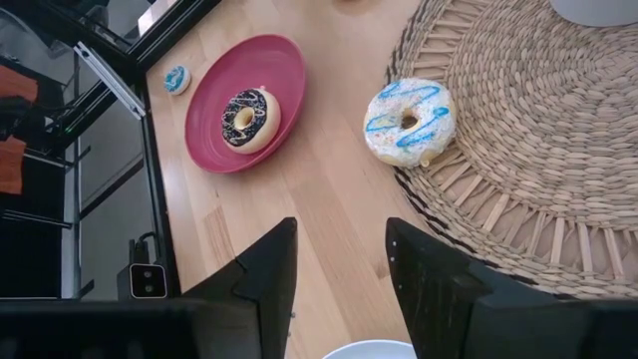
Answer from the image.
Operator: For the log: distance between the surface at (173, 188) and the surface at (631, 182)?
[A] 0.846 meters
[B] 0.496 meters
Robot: B
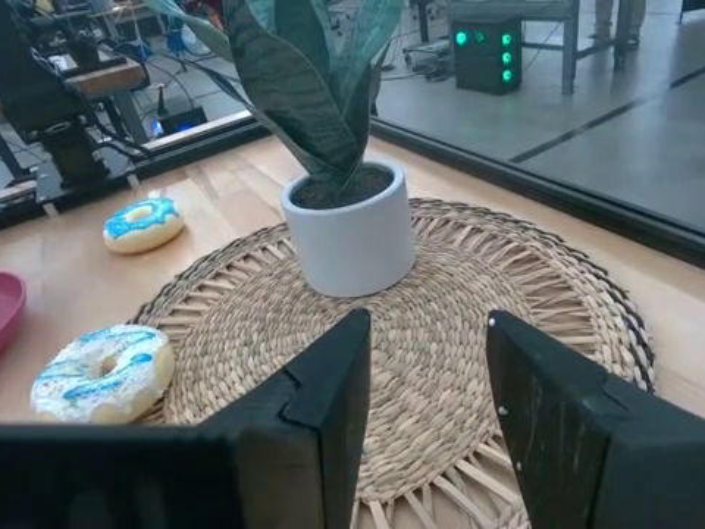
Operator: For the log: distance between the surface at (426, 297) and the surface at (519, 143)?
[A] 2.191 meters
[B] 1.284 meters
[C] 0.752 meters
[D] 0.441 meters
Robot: A
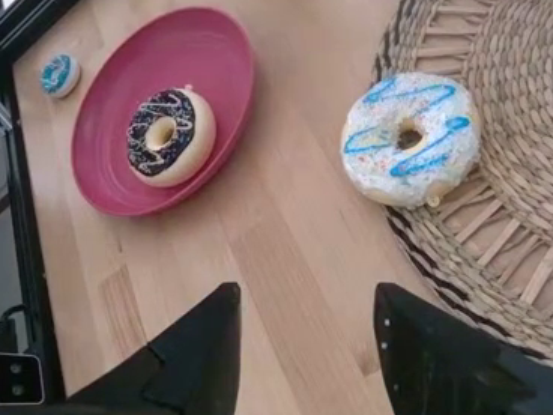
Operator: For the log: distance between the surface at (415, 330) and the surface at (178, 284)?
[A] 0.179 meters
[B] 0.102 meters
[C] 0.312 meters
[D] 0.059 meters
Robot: C
